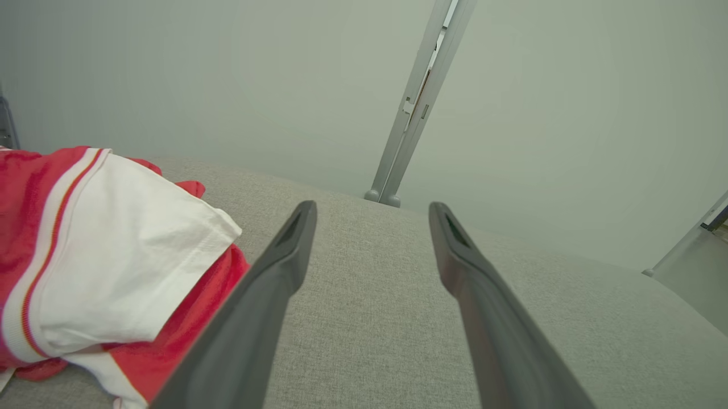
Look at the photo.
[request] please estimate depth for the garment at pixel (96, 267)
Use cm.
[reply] about 16.7 cm
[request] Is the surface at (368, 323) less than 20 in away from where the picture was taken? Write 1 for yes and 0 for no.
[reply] 1
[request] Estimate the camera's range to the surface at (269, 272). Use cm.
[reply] about 7.2 cm
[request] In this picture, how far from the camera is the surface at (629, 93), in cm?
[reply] about 64.7 cm
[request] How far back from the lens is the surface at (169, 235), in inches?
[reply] about 7.7 in
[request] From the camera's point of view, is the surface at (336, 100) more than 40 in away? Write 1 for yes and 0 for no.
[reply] 0
